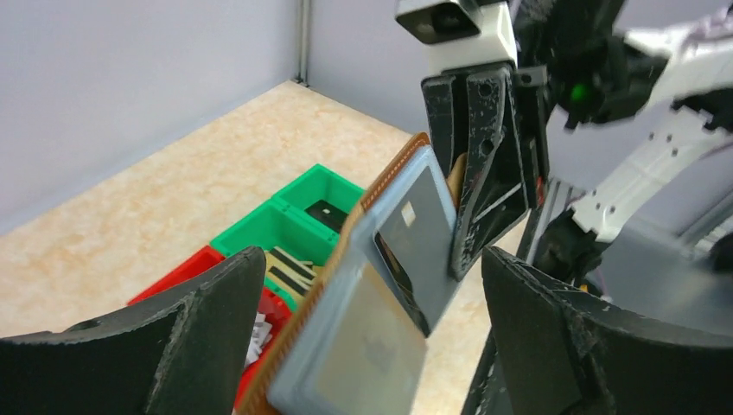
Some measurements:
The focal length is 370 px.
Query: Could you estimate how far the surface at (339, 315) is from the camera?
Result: around 14.2 centimetres
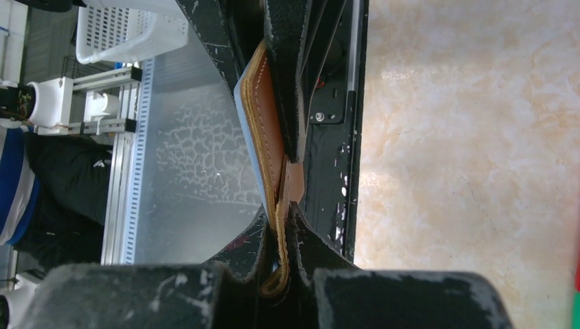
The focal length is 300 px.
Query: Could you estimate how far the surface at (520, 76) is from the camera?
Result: around 33.3 centimetres
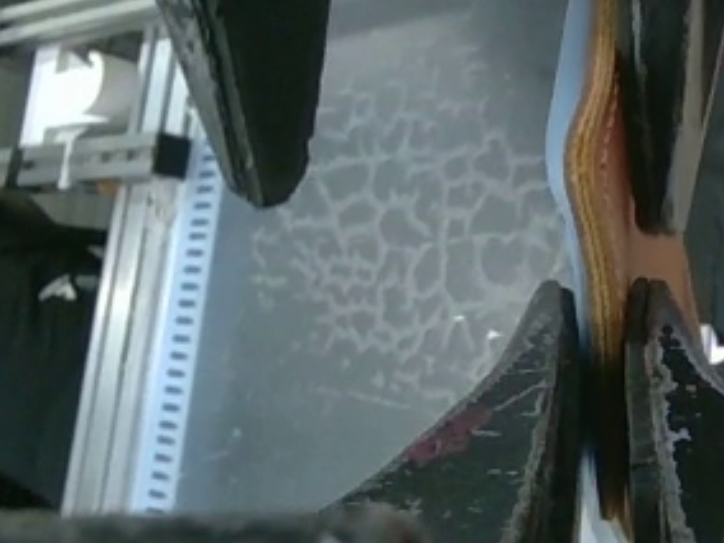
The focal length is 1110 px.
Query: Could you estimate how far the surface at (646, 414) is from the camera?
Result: around 9.6 centimetres
